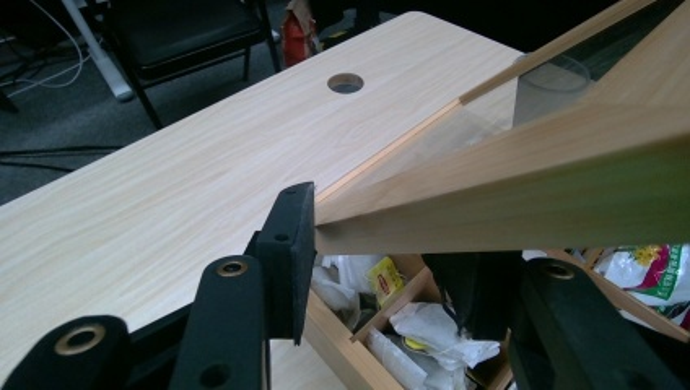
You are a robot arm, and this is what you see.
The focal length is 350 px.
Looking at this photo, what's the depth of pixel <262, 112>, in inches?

17.5 inches

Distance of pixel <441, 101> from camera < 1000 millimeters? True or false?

true

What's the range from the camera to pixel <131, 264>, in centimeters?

31.1 centimeters

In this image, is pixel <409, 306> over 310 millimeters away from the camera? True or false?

false

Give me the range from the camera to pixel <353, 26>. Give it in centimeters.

167.0 centimeters

